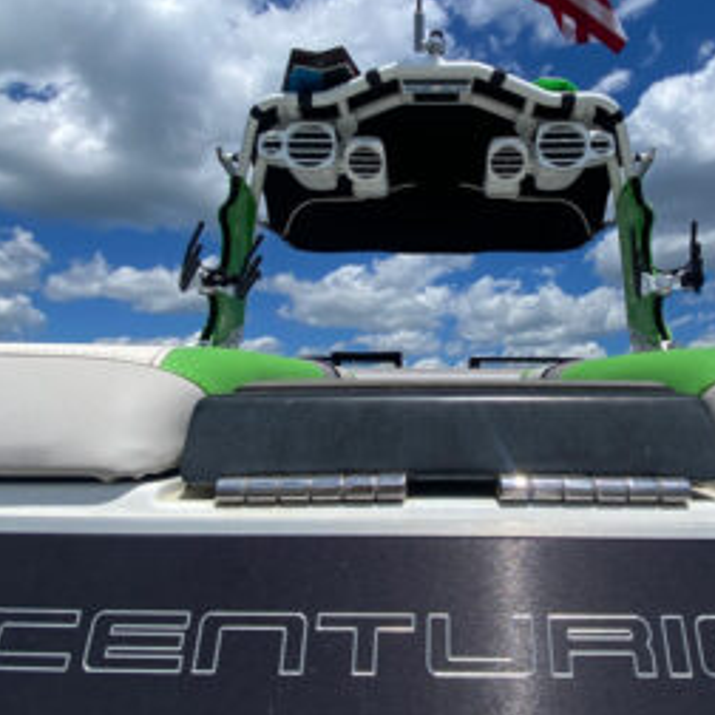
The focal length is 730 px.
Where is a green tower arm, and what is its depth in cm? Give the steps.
Location: (639, 270)
Endpoints: (628, 180), (648, 350)
Size in the image = sqrt((648 - 628)^2 + (350 - 180)^2) = 171 px
True size: about 78.2 cm
Distance = focal length * true size / size in the image = 730 * 78.2 / 171 = 333.8 cm
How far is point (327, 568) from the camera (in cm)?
130.6
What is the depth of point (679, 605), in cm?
127.9
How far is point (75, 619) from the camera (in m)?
1.288
